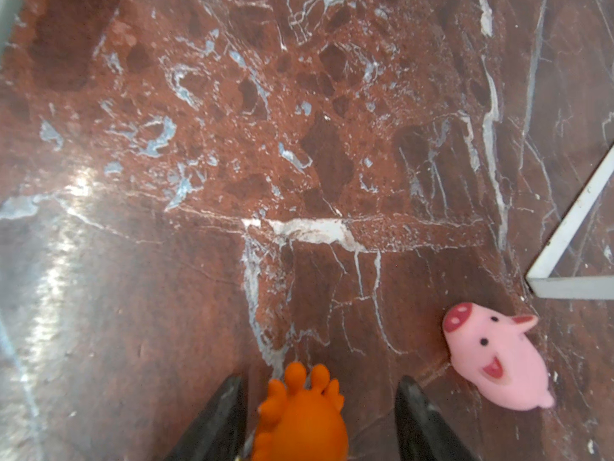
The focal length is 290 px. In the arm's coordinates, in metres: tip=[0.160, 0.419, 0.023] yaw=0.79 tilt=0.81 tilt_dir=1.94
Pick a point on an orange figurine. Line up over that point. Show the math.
Orange figurine: pixel (300, 428)
Going straight down, the gripper lands at: (312, 389)
Gap right in the picture ~ -0.007 m
Gap up in the picture ~ -0.007 m
Picture right, in the arm's axes = (cos(yaw), sin(yaw)) = (cos(0.79), sin(0.79)) = (0.704, 0.710)
Picture up, in the arm's axes = (-sin(yaw), cos(yaw)) = (-0.710, 0.704)
Move = gap right * picture right + gap up * picture up = -0.007 * (0.704, 0.710) + (-0.007) * (-0.710, 0.704) = (0.000, -0.010) m
Goal = tip + move = (0.160, 0.419) + (0.000, -0.010) = (0.160, 0.409) m
Length of the move = sqrt(0.000**2 + (-0.010)**2) = 0.010 m
Lined up to begin with (within 0.02 m)? 0.010 < 0.02, so yes
